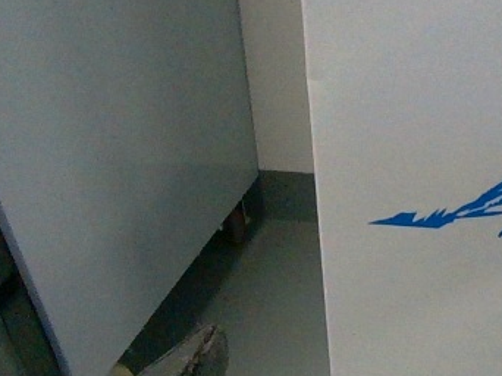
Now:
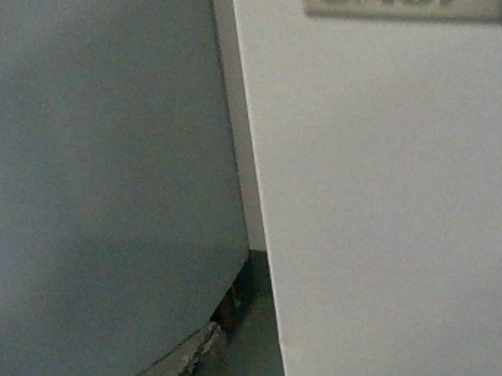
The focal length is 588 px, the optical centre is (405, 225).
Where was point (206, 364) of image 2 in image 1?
on the gripper
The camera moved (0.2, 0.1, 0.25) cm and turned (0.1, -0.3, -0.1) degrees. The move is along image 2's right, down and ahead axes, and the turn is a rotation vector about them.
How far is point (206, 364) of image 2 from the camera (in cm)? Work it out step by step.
In image 1: it moves with the camera, so can't triangulate
Depth ≈ 9.1 cm
